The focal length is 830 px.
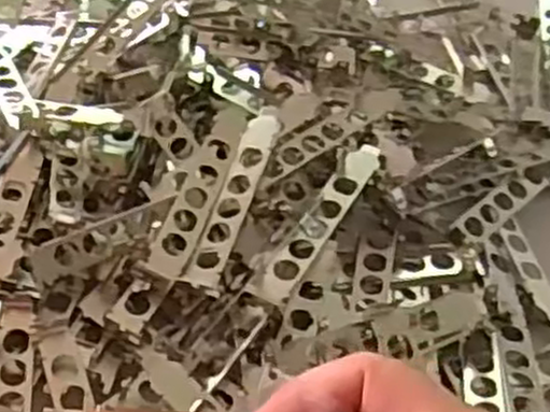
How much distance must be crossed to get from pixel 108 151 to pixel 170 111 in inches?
1.64

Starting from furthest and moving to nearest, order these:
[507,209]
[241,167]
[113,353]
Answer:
[507,209] → [241,167] → [113,353]

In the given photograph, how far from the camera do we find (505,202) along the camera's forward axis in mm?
497

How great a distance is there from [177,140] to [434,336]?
17.0 centimetres

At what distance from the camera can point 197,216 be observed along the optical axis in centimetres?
42.6

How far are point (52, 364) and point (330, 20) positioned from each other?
274 mm

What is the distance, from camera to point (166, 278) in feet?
1.350

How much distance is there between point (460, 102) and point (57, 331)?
283 millimetres

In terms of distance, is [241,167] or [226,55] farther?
[226,55]

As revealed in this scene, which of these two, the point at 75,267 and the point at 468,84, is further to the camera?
the point at 468,84

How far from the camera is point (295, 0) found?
20.46 inches

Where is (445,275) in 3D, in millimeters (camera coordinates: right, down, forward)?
(88, 37, 456)

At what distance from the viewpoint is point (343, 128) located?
0.480 meters

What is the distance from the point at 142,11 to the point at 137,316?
0.621 ft

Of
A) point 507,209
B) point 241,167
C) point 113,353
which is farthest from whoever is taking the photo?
point 507,209

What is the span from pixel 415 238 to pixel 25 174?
0.719 feet

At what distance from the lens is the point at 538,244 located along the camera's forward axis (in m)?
0.508

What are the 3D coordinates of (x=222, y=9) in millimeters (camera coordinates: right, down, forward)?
(-35, -130, 543)

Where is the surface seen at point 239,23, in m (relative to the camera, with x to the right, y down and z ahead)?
(-0.023, -0.117, 0.529)

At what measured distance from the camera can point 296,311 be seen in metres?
0.420

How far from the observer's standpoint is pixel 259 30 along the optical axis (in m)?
0.524

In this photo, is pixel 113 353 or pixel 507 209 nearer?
pixel 113 353

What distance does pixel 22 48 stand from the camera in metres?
0.498
